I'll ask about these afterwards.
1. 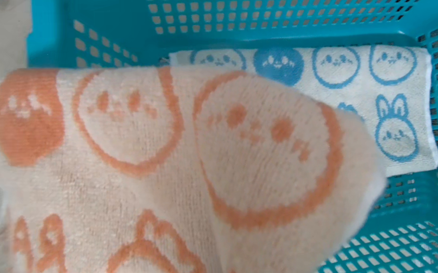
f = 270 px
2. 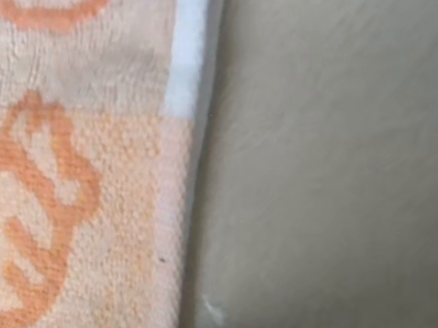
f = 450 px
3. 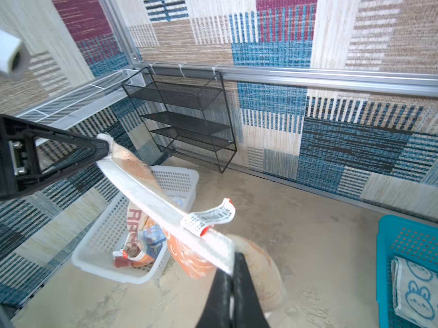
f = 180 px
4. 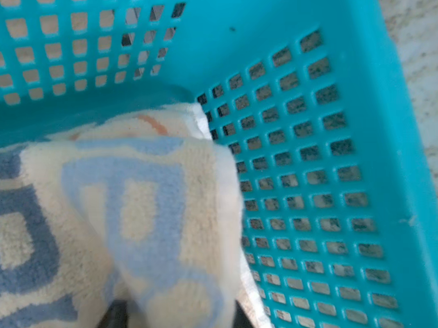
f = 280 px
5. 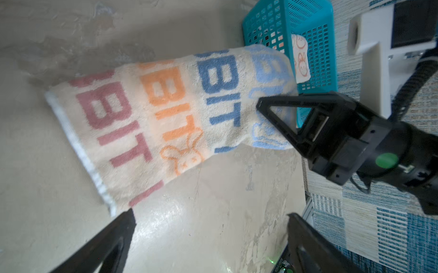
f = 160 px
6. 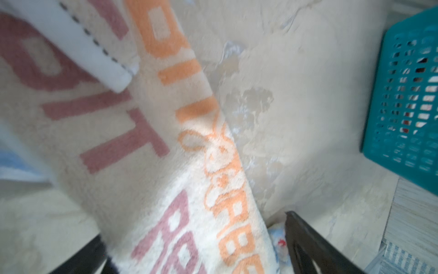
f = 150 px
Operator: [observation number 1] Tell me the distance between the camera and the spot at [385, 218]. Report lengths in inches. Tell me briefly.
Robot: 10.4 inches, roughly.
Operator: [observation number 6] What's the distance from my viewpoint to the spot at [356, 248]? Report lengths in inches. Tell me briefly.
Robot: 14.8 inches, roughly.
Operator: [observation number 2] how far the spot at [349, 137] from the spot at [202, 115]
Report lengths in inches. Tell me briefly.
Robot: 1.0 inches or so.
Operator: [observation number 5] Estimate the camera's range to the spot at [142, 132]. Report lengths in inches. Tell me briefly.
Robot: Roughly 6.7 inches.
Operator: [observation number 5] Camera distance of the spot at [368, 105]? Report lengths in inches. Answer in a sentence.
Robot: Its depth is about 6.3 inches.
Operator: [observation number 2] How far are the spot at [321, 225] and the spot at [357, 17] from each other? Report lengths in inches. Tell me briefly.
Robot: 1.4 inches or so.
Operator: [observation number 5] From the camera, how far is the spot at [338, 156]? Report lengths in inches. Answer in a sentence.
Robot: I'd estimate 6.1 inches.
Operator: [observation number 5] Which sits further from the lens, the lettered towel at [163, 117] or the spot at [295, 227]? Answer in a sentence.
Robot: The lettered towel at [163, 117] is deeper.
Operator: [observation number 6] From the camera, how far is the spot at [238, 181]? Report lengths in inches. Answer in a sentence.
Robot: The depth is 6.4 inches.
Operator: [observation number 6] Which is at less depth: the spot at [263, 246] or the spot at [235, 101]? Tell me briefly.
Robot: Looks like the spot at [235, 101].
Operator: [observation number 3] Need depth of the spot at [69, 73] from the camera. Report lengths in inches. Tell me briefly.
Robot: Roughly 23.8 inches.
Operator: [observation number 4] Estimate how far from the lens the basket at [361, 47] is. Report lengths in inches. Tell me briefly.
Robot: About 4.2 inches.
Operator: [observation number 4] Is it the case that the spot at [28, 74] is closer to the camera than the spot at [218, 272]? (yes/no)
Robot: No.
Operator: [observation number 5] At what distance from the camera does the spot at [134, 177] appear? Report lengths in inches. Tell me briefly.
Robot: Around 6.9 inches.
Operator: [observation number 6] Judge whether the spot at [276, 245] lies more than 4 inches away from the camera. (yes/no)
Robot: Yes.
